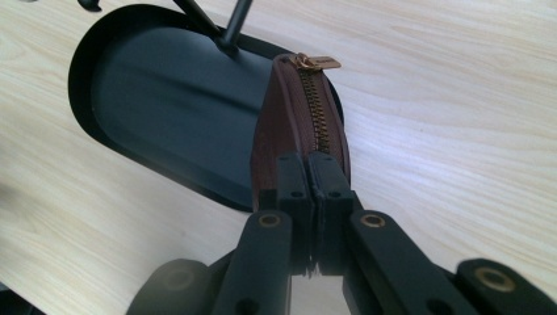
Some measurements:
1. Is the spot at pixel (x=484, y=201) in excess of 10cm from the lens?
Yes
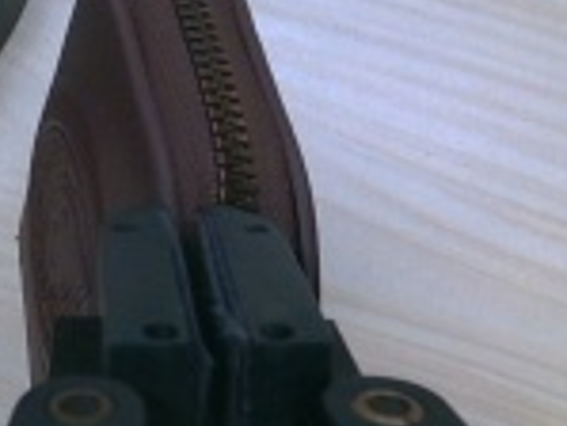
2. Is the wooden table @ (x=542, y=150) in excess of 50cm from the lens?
No
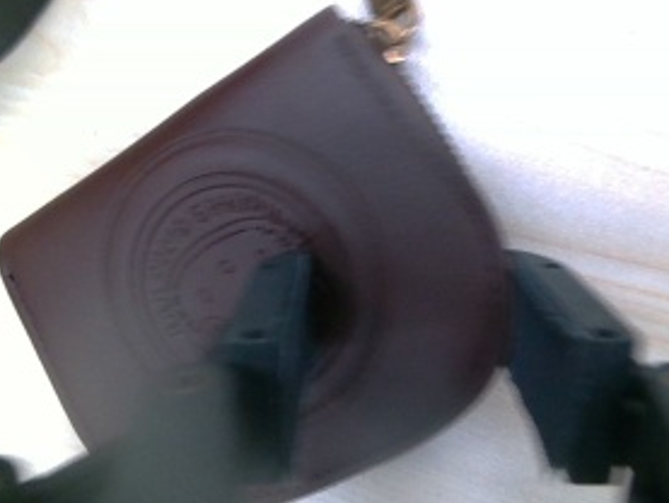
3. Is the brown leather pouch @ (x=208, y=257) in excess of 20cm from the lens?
No
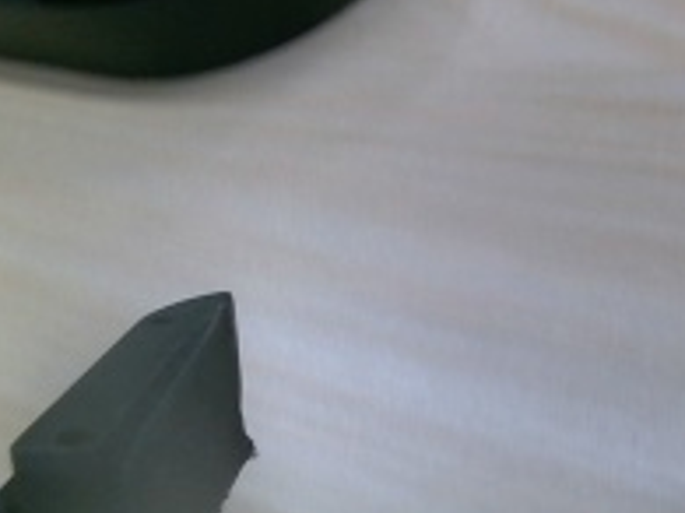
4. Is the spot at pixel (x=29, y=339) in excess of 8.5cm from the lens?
Yes
